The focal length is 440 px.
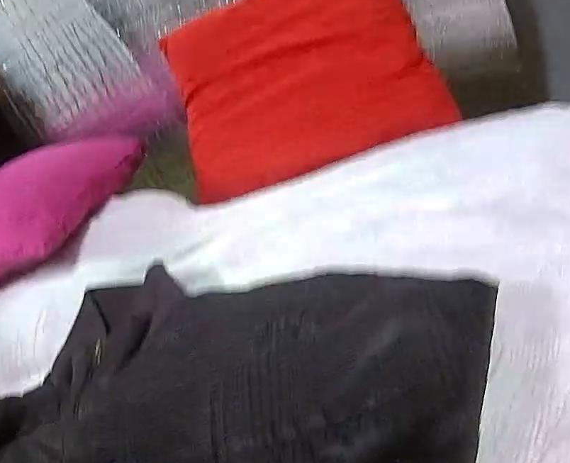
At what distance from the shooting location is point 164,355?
0.288 meters

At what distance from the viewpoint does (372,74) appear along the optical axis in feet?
1.853

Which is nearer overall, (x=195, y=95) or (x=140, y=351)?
(x=140, y=351)

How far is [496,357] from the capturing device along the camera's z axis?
0.202 metres

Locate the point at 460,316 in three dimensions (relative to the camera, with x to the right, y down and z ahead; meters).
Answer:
(0.080, 0.035, 0.186)

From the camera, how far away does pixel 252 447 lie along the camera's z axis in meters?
0.182

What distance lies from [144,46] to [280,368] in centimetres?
73.3

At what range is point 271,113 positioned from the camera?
0.600 metres

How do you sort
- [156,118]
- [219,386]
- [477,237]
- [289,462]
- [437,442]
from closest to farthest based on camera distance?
[437,442]
[289,462]
[219,386]
[477,237]
[156,118]

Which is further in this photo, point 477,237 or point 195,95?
point 195,95

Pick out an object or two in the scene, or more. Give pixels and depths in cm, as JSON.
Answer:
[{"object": "magenta cushion", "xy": [15, 220], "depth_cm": 45.8}, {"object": "dark grey garment", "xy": [278, 383], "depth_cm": 21.0}, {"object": "red square cushion", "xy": [305, 72], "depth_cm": 59.6}]

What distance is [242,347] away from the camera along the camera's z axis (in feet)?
0.826

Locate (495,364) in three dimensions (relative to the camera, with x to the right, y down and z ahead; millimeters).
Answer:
(110, 62, 198)

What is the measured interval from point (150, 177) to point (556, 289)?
0.808 metres

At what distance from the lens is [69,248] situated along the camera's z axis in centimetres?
49.4

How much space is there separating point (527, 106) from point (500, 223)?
54.7 centimetres

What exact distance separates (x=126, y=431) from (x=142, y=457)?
0.032 m

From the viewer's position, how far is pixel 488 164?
379 mm
